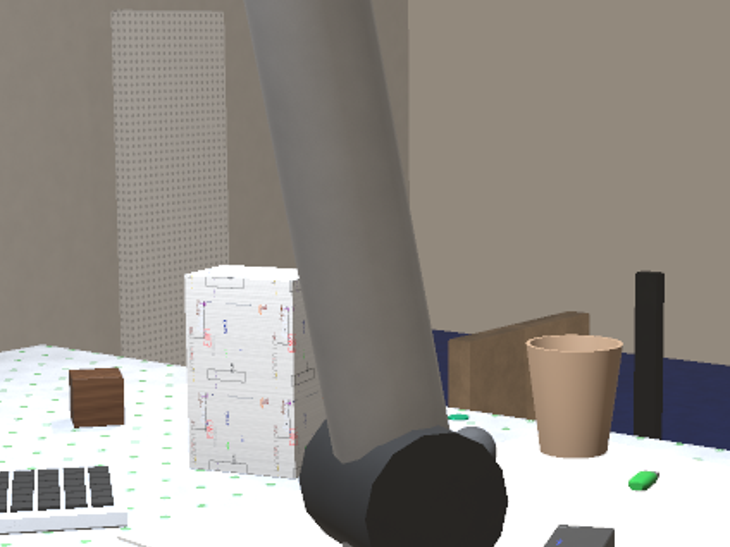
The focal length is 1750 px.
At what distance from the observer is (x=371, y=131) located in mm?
916

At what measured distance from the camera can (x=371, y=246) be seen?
0.923 m

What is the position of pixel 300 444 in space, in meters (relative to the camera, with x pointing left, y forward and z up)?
(0.052, 1.402, -0.137)

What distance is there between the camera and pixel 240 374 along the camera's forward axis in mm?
1405

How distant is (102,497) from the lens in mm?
1284

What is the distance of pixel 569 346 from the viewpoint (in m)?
1.494

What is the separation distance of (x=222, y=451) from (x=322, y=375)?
0.481m

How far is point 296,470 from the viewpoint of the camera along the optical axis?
139.9 cm

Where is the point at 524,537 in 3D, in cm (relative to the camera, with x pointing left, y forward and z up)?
(-11.1, 121.8, -18.5)

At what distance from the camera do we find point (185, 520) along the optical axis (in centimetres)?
127.4

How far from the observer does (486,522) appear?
95.6 cm

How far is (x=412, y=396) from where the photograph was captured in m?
0.944

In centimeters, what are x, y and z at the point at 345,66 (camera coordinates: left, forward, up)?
(1.0, 90.4, 10.7)
